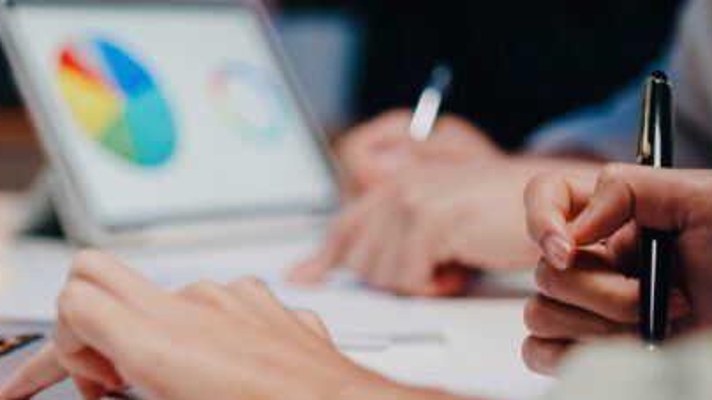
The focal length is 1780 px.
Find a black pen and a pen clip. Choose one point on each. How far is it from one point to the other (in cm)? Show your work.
Black pen: pixel (651, 237), depth: about 75.9 cm
Pen clip: pixel (656, 120), depth: about 78.0 cm
Gap in the image plane: about 5.2 cm
Depth gap = 78.0 - 75.9 = 2.1 cm
Total distance = sqrt(gap in the image plane^2 + depth gap^2) = sqrt(5.2^2 + 2.1^2) = 5.6 cm
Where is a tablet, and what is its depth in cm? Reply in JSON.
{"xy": [164, 113], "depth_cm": 125.2}
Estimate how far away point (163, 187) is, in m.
1.234
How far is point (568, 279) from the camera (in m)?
0.786
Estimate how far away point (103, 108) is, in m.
1.222
